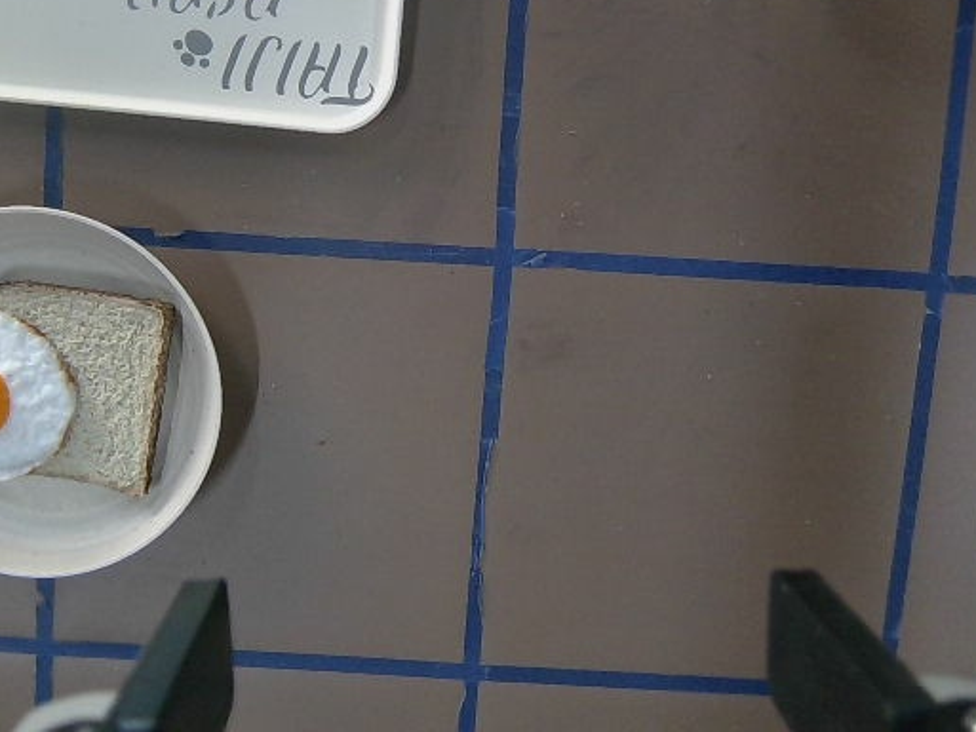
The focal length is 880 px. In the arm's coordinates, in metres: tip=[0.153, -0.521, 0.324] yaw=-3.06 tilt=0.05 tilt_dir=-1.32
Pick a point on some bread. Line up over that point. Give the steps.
Bread: at (113, 337)
Where the gripper would land: (457, 353)
Offset right in the image ≈ -0.182 m
Offset up in the image ≈ 0.015 m
Image right, in the arm's axes = (cos(yaw), sin(yaw)) = (cos(-3.06), sin(-3.06)) = (-0.997, -0.082)
Image up, in the arm's axes = (-sin(yaw), cos(yaw)) = (0.082, -0.997)
Move = offset right * image right + offset up * image up = -0.182 * (-0.997, -0.082) + 0.015 * (0.082, -0.997) = (0.183, 0.000) m
Target = tip + move = (0.153, -0.521) + (0.183, 0.000) = (0.336, -0.521) m
Length of the move = sqrt(0.183^2 + 0.000^2) = 0.183 m
Lined up already (within 0.02 m)? 0.183 >= 0.02, so no
